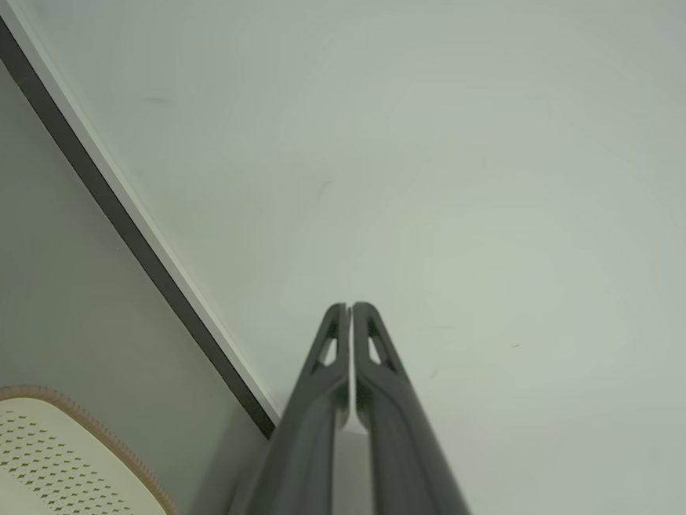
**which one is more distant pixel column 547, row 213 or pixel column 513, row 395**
pixel column 513, row 395

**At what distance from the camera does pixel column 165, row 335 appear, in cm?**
about 69.7 centimeters

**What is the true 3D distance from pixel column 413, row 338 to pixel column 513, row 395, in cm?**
about 25.6 centimeters

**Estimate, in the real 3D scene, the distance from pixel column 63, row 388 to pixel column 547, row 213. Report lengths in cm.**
about 74.5 centimeters

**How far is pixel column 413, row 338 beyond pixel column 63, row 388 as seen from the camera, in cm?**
about 23.2 centimeters

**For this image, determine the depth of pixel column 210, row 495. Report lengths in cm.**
about 67.1 centimeters

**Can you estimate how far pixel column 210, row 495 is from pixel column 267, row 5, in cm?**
about 79.9 centimeters

